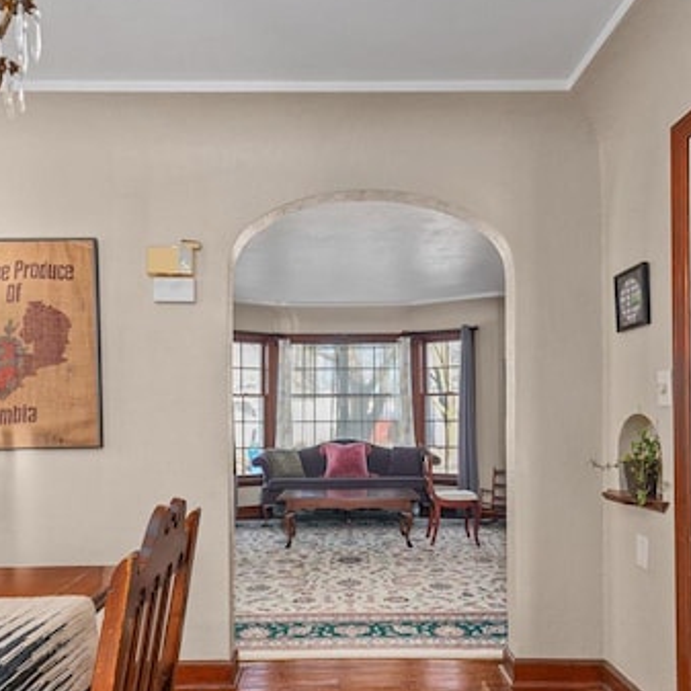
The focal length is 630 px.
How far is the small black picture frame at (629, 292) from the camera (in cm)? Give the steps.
Edge pixels: (632, 265), (633, 330)
True size: about 25.4 cm
Size in the image = sqrt((633 - 632)^2 + (330 - 265)^2) = 65 px
Distance from the camera = focal length * true size / size in the image = 630 * 25.4 / 65 = 246.2 cm
